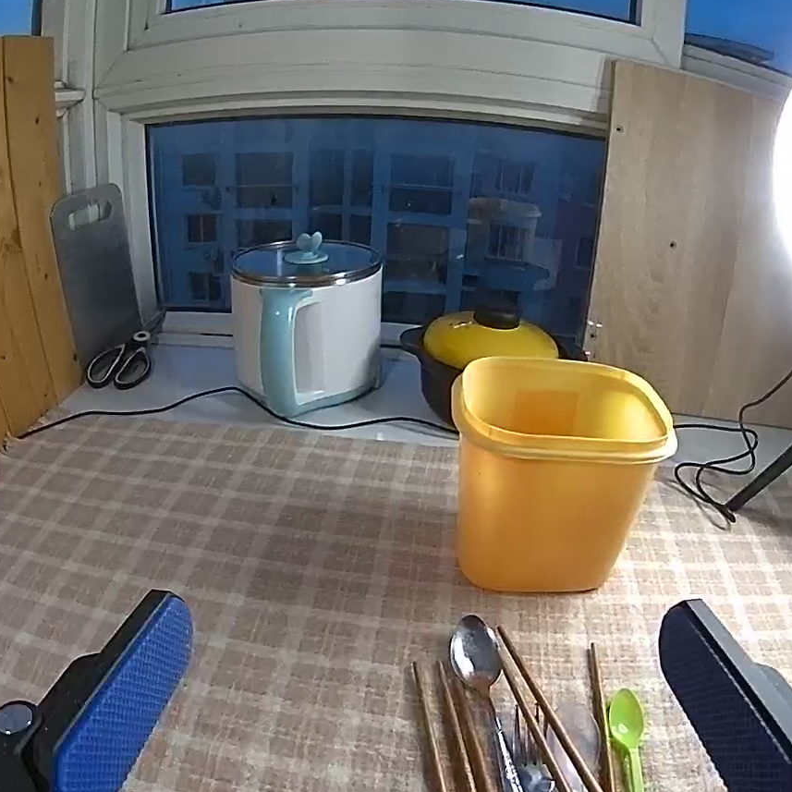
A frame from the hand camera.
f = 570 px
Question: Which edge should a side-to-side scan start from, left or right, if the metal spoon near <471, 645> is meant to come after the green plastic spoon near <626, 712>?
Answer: right

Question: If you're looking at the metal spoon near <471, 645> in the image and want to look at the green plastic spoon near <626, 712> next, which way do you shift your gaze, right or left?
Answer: right

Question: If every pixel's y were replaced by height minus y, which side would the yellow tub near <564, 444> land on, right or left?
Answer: right

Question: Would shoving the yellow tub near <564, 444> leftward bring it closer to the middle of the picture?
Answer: yes

